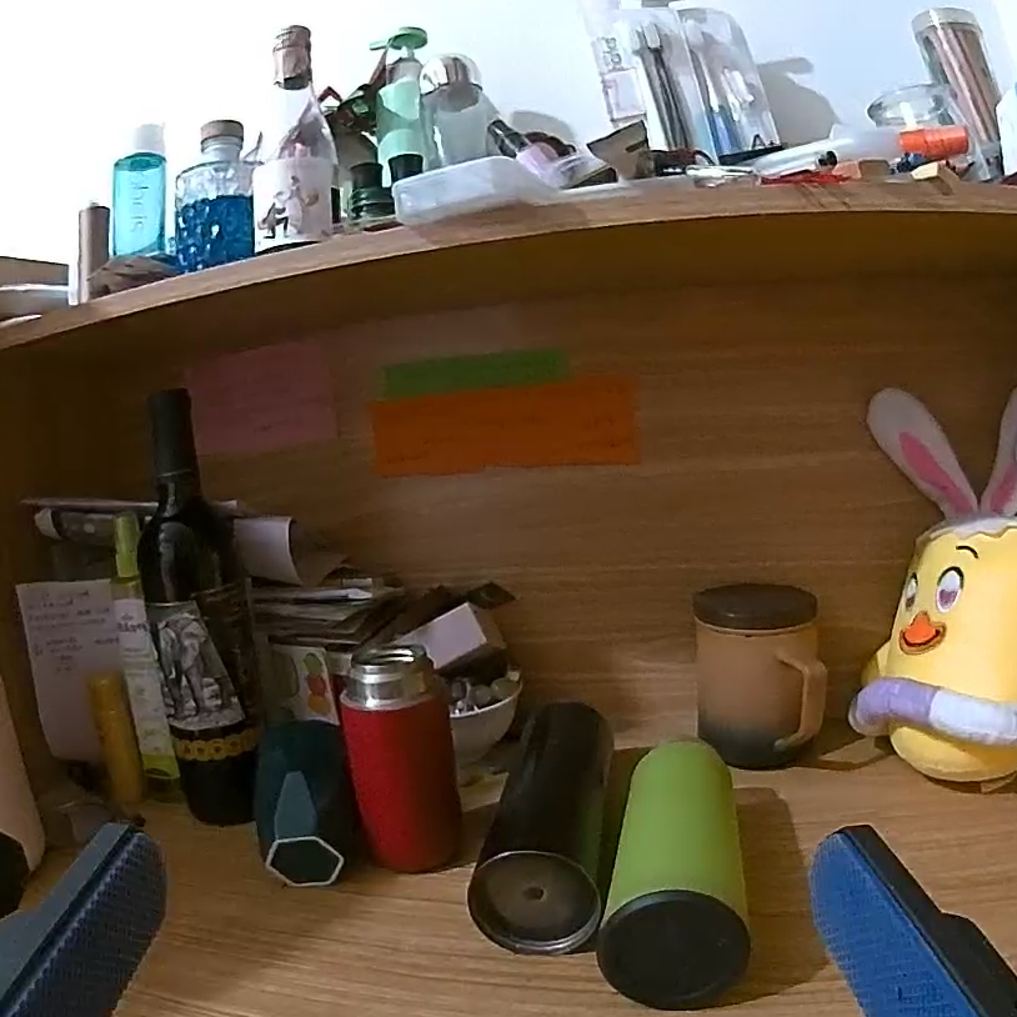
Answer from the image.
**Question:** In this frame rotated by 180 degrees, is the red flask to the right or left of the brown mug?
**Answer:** right

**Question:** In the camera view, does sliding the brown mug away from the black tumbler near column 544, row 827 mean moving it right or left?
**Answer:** right

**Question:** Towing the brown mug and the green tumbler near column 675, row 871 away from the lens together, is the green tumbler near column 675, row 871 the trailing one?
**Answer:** yes

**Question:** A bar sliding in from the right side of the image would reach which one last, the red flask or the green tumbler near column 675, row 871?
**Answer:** the red flask

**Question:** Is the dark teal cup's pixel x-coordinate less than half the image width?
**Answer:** yes

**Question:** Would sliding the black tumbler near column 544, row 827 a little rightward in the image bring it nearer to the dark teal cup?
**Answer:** no

